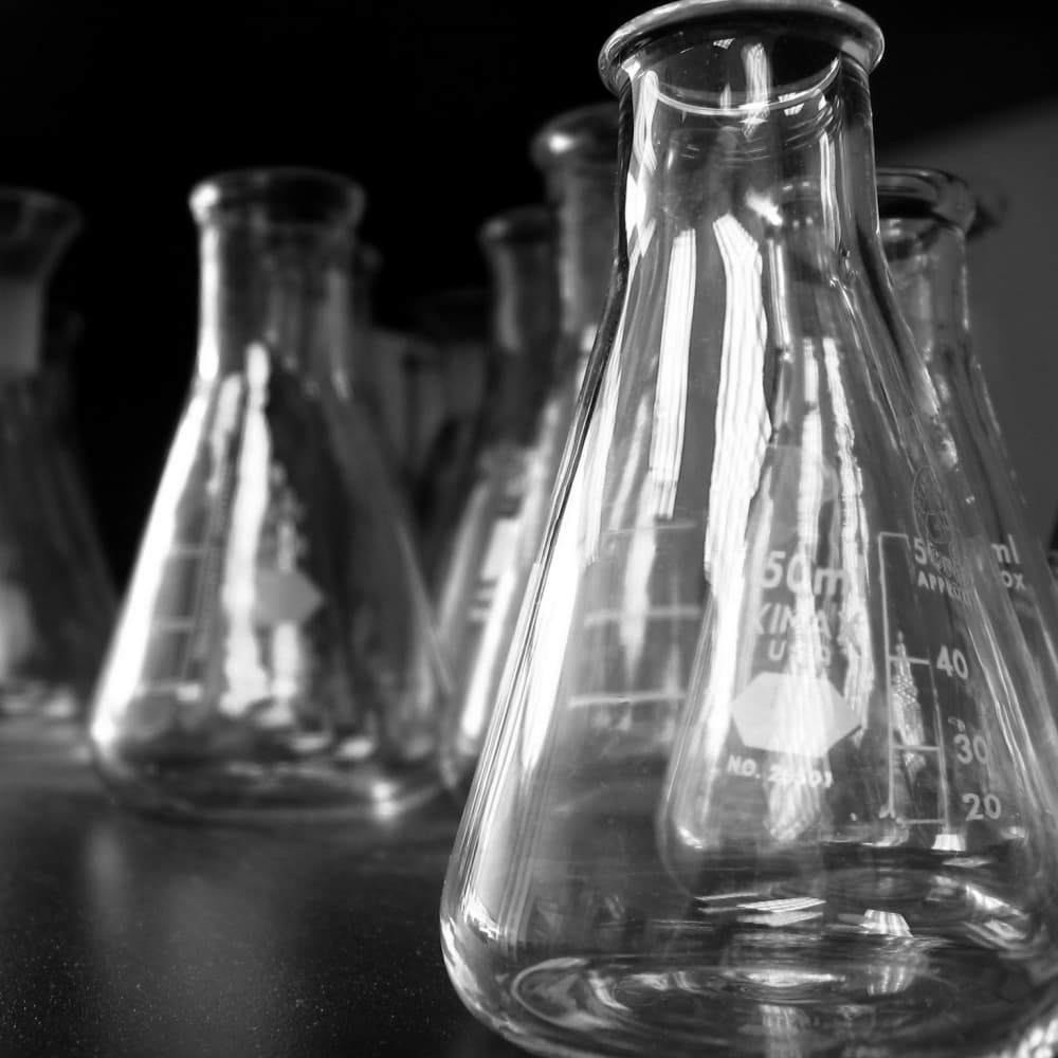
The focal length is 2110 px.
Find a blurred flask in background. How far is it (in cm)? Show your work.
Position in the image: (276, 549)
Edges: (271, 814), (281, 174)
Span in the image = sqrt((281 - 271)^2 + (814 - 174)^2) = 640 px
Actual span ≈ 8.0 cm
Depth = focal length * actual span / span in the image = 2110 * 8.0 / 640 = 26.4 cm
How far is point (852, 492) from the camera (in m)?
0.18
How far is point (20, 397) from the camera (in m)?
0.33
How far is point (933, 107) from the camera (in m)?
0.27
